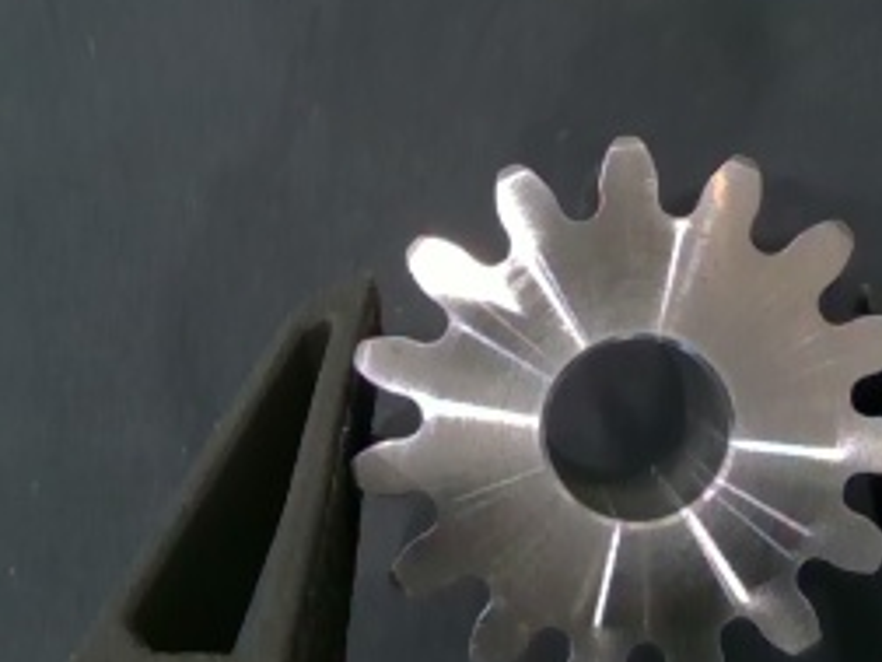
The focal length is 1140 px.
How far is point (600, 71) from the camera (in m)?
0.17
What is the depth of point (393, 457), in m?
0.10
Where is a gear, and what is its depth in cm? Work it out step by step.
Pixel: (645, 544)
Endpoints: (637, 141), (637, 642)
Size in the image = 642 - 141 = 501 px
Physical size ~ 4.4 cm
Distance = focal length * physical size / size in the image = 1140 * 4.4 / 501 = 10.0 cm
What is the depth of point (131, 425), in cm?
18.2
